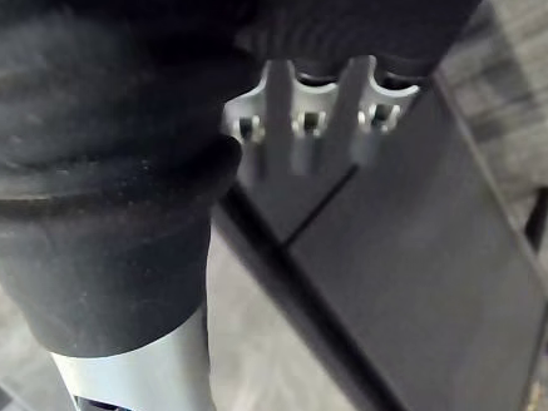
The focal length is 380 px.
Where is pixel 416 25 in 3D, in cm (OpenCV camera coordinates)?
(3.0, -3.9, 8.1)

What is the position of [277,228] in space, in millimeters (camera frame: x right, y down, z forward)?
(2, 17, 286)

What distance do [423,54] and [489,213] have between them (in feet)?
1.473

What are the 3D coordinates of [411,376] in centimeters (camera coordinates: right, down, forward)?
(12.6, 15.7, 34.5)

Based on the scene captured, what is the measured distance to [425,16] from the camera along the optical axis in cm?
7.9

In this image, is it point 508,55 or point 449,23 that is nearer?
point 449,23

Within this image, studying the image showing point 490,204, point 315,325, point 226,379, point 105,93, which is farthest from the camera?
point 490,204

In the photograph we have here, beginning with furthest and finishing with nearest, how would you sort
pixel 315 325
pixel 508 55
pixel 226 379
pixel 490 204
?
1. pixel 508 55
2. pixel 490 204
3. pixel 315 325
4. pixel 226 379

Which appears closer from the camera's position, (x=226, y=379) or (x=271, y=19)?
(x=271, y=19)

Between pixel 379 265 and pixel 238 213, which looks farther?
pixel 379 265

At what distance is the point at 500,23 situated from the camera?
0.565 meters

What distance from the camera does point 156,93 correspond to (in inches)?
1.93

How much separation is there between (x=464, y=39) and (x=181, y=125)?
0.683 metres

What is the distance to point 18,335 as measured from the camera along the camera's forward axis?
18.8 cm

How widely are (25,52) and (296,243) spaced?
0.261 m

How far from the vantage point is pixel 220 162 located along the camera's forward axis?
6.5cm

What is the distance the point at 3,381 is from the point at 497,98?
0.724 meters

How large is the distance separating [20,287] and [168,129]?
0.033m

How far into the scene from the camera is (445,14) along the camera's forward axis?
80 mm

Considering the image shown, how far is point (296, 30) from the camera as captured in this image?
2.97 inches

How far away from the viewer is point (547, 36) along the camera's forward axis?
543 mm

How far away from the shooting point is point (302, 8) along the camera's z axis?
2.74 inches

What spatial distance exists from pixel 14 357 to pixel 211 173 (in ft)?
0.619
